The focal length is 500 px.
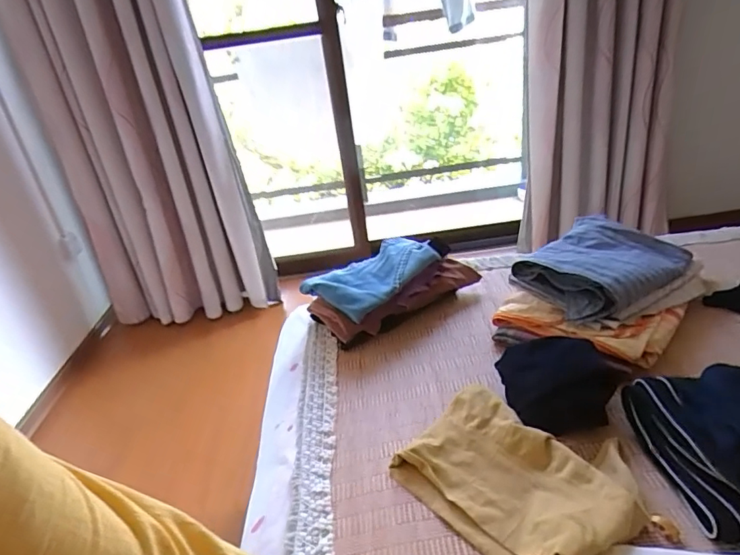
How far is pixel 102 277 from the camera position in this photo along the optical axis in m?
2.248

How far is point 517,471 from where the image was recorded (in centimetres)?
61.7

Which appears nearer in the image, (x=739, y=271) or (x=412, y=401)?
(x=412, y=401)

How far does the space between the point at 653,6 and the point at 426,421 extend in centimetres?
201.4

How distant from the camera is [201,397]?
2.111 m

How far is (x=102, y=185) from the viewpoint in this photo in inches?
82.34

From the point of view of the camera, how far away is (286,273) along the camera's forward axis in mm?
2316

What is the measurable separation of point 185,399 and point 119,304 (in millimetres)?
548

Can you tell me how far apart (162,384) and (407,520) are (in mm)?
1825

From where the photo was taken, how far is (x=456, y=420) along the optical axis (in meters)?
0.704

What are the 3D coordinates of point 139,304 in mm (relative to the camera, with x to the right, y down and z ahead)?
(-1044, 120, 2253)

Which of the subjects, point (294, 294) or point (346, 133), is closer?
point (294, 294)

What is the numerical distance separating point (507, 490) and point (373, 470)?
17.6 cm

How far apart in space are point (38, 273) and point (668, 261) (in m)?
2.137

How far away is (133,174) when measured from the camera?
2.055 m

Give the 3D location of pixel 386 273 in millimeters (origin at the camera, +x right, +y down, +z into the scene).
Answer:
(33, -7, 993)

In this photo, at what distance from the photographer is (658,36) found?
6.810ft

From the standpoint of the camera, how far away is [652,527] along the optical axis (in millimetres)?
541

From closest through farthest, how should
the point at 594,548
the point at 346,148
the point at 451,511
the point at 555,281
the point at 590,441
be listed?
the point at 594,548, the point at 451,511, the point at 590,441, the point at 555,281, the point at 346,148

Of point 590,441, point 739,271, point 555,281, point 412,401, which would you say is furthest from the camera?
point 739,271

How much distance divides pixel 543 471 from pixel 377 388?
299 millimetres

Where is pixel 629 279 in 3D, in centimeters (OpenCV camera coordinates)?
(42.9, 0.3, 82.3)

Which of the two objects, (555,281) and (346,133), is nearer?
(555,281)
